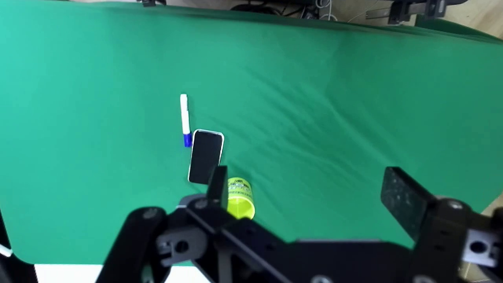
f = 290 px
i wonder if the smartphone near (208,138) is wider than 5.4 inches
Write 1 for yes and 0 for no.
0
